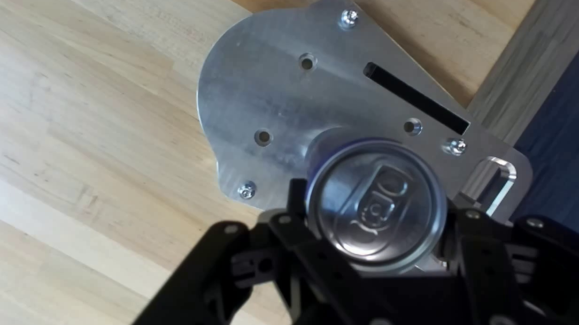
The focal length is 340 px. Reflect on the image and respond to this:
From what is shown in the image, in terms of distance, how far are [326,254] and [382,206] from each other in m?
0.046

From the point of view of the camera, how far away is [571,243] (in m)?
0.106

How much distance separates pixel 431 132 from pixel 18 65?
353 mm

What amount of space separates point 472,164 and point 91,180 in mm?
330

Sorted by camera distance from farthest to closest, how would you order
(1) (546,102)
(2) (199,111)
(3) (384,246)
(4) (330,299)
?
(1) (546,102), (2) (199,111), (3) (384,246), (4) (330,299)

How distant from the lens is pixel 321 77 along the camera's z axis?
0.911 ft

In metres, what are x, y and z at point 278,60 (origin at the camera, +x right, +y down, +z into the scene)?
(-0.009, -0.082, 0.276)

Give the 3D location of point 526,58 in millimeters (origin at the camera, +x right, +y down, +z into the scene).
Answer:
(686, -301, 989)

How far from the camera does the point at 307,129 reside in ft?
0.928

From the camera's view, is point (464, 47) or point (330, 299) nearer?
point (330, 299)

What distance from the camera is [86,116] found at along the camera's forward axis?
0.301m

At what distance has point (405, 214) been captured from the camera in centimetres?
13.5

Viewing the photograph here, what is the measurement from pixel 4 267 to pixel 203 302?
34.1 centimetres

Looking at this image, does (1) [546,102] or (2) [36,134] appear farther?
(1) [546,102]

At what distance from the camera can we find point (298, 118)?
11.08 inches

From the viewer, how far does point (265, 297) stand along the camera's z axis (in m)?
0.324

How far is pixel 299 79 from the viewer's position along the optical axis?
277 mm

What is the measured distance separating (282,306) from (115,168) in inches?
7.82

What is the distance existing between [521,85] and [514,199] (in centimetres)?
90.0

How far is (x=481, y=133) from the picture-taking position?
0.285 meters

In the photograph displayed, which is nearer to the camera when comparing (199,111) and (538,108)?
(199,111)

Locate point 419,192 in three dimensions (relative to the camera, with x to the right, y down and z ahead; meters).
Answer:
(0.051, 0.012, 0.135)

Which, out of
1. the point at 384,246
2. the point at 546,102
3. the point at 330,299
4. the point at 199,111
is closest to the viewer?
the point at 330,299
